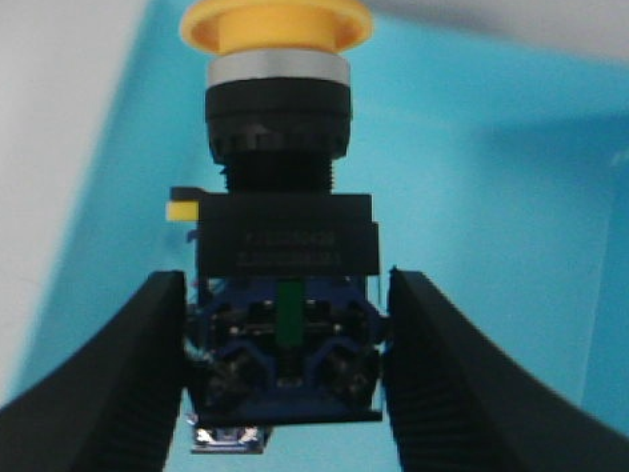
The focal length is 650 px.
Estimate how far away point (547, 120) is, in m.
0.343
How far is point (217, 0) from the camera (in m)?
0.122
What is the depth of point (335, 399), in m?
0.107
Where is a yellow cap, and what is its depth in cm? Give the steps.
Pixel: (267, 15)
Edge pixels: (183, 19), (370, 17)
Size in the image = √((370 - 183)² + (19 - 17)²) = 187 px
Real size ≈ 3.6 cm
Distance = focal length × real size / size in the image = 650 × 3.6 / 187 = 12.5 cm
